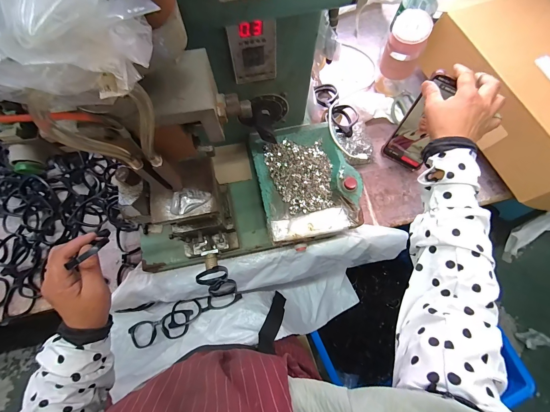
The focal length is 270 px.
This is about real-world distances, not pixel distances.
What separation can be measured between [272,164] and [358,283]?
726mm

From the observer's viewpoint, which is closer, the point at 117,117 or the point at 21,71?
the point at 21,71

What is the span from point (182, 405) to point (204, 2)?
348 millimetres

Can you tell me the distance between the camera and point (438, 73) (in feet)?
1.315

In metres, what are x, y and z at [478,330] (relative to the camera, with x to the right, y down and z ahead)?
(0.199, 0.121, 0.262)

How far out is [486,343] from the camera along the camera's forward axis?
25.6 cm

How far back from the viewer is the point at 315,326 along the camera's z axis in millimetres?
657

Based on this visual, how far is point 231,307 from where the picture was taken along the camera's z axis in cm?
51.9

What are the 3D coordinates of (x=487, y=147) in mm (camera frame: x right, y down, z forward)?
(383, -106, 485)

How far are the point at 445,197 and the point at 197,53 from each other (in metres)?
0.317

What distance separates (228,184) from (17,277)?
388 mm

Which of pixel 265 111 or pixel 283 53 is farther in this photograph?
pixel 265 111

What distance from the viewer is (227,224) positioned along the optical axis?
15.97 inches

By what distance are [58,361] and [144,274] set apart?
0.156 m

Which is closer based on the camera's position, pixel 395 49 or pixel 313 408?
pixel 313 408

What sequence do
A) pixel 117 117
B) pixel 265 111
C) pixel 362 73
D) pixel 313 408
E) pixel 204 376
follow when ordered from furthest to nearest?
pixel 362 73 > pixel 265 111 > pixel 204 376 > pixel 313 408 > pixel 117 117

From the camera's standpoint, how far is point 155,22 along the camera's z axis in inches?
4.97

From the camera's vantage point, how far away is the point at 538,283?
122.3 centimetres

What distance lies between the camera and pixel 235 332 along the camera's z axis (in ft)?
1.628

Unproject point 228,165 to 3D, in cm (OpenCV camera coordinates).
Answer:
(-8.1, -7.0, 46.5)

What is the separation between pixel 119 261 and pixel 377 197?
0.476 metres

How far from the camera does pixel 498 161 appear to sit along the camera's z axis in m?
0.491

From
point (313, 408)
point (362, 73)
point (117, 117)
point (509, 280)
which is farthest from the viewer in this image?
point (509, 280)
